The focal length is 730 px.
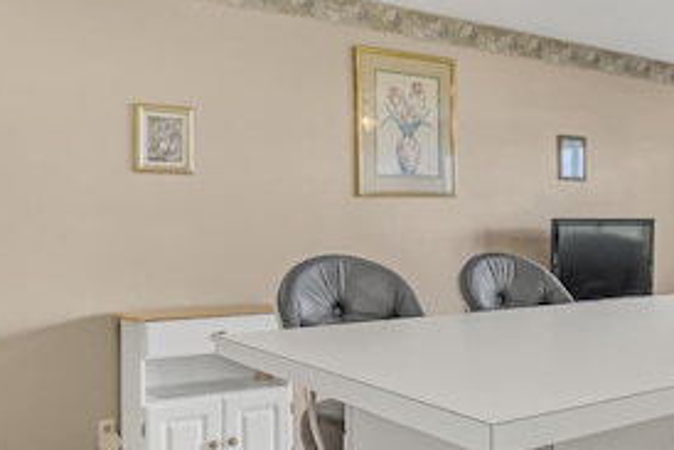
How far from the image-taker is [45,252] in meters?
3.45

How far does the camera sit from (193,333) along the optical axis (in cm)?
332

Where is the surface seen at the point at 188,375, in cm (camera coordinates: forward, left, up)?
(368, 68, -72)

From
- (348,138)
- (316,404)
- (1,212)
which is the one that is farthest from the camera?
(348,138)

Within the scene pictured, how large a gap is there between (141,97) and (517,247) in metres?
2.39

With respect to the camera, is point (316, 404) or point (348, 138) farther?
point (348, 138)

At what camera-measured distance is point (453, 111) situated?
4.37 metres

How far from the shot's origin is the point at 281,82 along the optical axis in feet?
12.9

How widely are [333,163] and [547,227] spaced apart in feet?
5.24

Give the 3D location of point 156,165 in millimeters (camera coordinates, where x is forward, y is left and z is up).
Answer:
(3633, 798, 269)

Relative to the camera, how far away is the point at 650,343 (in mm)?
1501

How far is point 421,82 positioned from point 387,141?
433mm

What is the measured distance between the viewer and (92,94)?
3544 mm

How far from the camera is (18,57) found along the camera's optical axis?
135 inches

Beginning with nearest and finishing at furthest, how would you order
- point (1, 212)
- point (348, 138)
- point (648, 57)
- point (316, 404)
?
point (316, 404)
point (1, 212)
point (348, 138)
point (648, 57)

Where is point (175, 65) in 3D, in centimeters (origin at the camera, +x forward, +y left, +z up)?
(370, 72, 75)

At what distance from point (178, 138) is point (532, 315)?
6.92ft

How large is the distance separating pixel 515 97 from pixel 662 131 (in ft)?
4.94

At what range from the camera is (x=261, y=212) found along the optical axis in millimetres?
3864

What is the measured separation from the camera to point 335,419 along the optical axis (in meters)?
2.07

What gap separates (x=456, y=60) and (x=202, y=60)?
1.52 m

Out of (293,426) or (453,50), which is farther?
(453,50)

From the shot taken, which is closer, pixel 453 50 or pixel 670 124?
pixel 453 50
